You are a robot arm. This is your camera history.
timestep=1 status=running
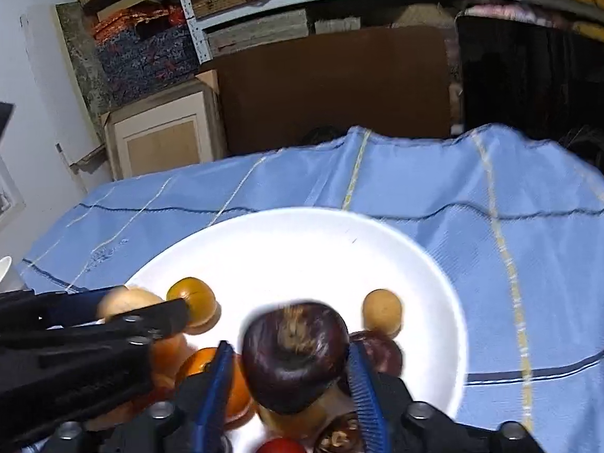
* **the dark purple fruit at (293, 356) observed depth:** 0.110m
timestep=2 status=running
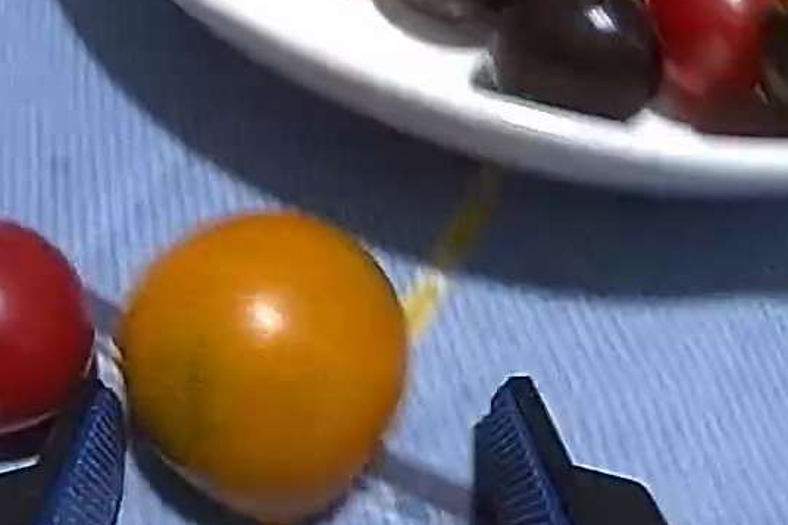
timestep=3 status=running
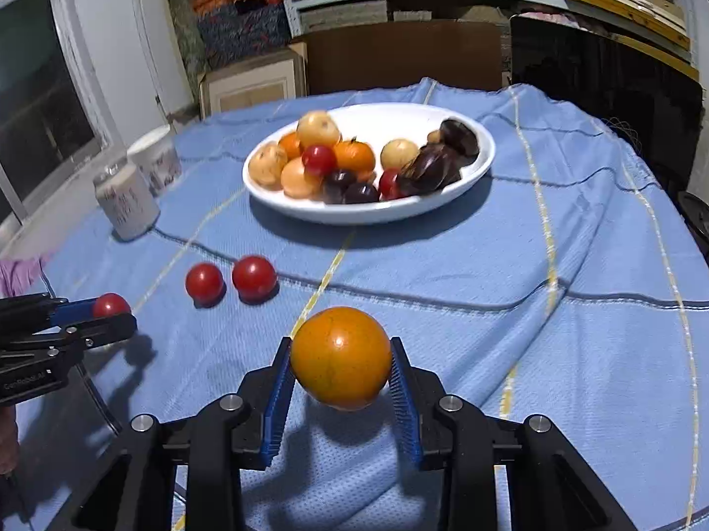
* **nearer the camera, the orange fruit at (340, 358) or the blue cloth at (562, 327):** the orange fruit
